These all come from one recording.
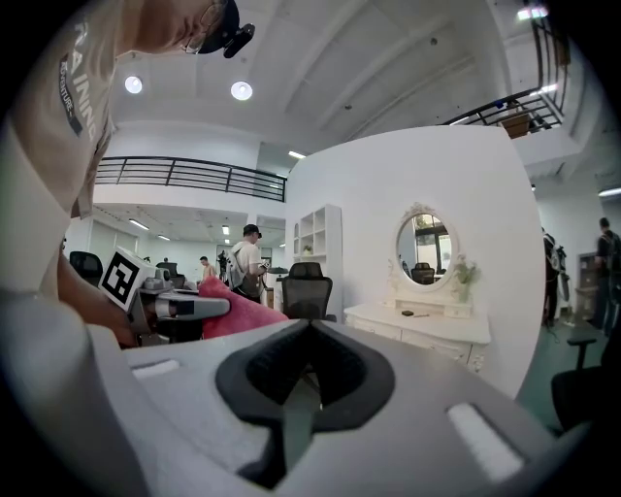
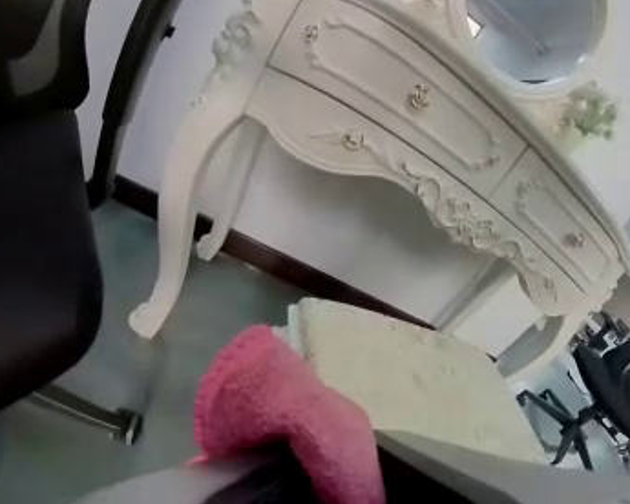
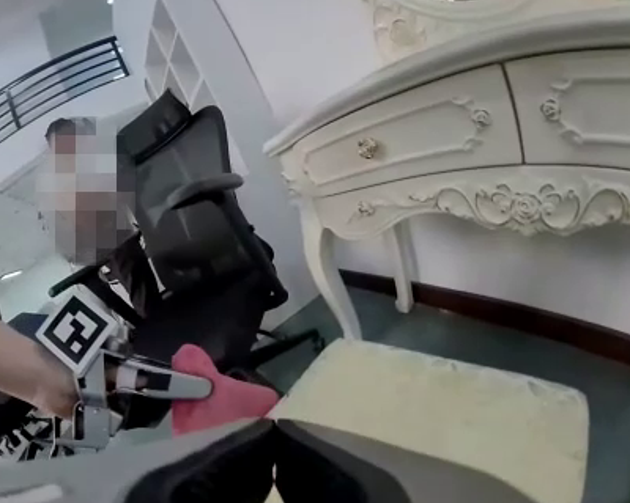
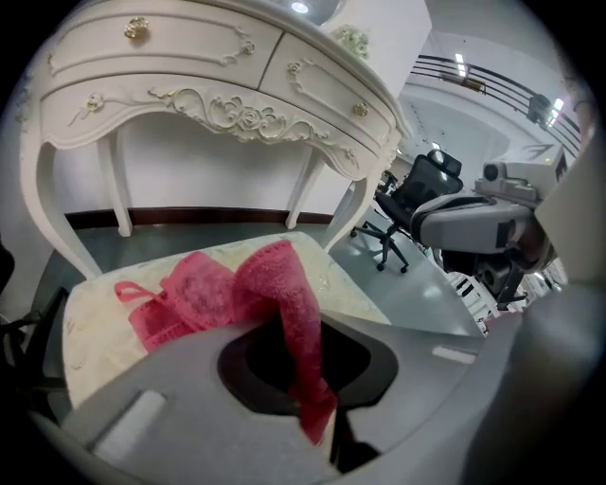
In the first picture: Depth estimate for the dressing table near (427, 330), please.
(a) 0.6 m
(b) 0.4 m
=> a
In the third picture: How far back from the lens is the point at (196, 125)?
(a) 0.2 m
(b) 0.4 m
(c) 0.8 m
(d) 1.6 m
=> c
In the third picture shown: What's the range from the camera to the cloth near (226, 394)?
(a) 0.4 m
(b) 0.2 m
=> b
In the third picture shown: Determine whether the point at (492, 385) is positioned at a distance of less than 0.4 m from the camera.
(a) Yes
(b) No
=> a
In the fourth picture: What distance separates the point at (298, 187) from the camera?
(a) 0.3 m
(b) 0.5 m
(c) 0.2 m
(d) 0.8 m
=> d
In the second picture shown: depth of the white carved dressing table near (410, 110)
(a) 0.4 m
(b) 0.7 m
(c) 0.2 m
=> a
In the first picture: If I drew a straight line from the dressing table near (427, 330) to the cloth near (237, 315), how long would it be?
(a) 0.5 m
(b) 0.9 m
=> b
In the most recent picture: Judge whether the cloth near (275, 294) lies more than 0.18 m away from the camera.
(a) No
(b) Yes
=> a
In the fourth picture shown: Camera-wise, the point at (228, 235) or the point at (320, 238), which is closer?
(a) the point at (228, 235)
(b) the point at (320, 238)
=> a
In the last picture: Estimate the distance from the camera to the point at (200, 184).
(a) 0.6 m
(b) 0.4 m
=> a
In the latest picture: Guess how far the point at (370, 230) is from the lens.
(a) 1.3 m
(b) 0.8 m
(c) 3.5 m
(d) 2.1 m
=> a
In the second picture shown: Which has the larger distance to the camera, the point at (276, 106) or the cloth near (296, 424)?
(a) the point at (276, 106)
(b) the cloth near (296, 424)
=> a
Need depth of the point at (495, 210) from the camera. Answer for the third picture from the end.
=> 0.4 m
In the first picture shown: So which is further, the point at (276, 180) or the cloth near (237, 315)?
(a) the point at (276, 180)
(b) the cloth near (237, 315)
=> a
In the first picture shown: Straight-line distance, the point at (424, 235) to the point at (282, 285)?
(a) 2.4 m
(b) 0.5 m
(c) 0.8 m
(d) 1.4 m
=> d
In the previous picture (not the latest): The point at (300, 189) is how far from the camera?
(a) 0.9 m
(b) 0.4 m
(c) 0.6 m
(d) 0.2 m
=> c
